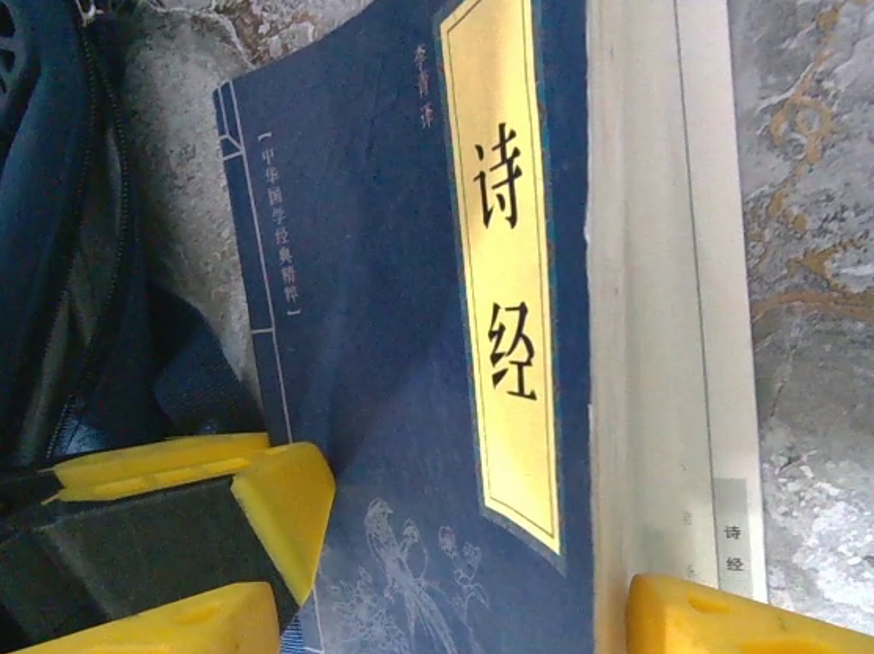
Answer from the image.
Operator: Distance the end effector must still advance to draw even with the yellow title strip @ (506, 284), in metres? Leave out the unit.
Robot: 0.036
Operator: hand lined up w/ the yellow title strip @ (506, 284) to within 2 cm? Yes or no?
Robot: No
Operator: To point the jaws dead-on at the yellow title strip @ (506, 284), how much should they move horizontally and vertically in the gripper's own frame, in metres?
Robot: right by 0.010, up by 0.040
